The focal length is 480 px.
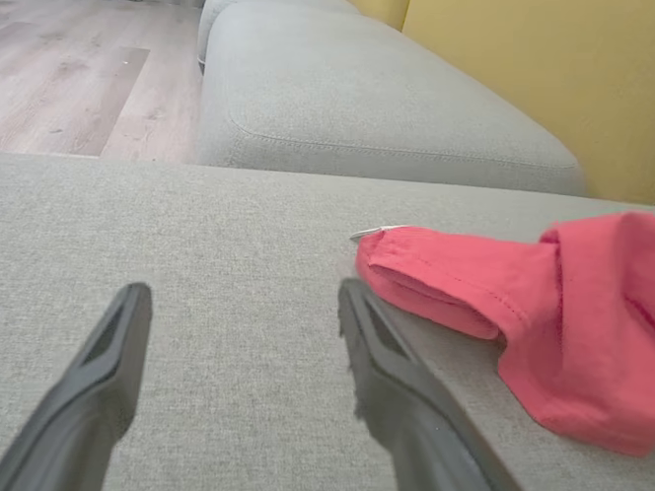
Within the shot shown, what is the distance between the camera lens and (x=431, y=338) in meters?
0.28

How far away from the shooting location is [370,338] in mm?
87

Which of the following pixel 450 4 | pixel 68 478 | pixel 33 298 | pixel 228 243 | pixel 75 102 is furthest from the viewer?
pixel 75 102

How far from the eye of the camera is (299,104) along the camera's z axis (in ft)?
2.30

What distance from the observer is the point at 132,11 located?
115.33 inches

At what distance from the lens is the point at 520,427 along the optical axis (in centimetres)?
24.6

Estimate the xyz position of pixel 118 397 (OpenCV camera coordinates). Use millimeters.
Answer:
(-34, 25, 75)

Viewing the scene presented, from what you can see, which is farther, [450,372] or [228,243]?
[228,243]

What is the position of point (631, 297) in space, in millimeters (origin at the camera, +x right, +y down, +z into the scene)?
(147, 26, 260)

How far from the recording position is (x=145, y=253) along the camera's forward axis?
293 millimetres

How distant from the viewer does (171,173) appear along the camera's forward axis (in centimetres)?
42.0

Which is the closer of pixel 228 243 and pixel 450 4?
pixel 228 243

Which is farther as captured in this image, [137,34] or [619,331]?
[137,34]

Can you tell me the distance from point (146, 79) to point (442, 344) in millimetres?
1855

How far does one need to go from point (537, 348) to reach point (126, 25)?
2913 millimetres

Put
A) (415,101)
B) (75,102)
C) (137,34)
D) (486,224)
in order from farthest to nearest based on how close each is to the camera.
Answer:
(137,34)
(75,102)
(415,101)
(486,224)

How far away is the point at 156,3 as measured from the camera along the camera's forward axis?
10.857 ft

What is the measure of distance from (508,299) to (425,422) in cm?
18.9

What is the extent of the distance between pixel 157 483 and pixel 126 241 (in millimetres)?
168

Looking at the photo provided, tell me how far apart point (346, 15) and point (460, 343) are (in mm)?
1414

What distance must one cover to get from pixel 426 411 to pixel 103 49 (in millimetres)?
2425

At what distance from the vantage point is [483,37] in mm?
1171

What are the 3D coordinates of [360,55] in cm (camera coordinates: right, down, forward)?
(6.3, -38.0, 99.3)
